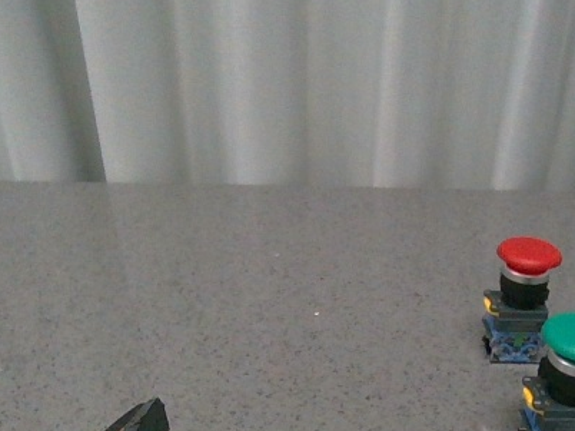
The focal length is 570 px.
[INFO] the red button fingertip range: 0.261 metres
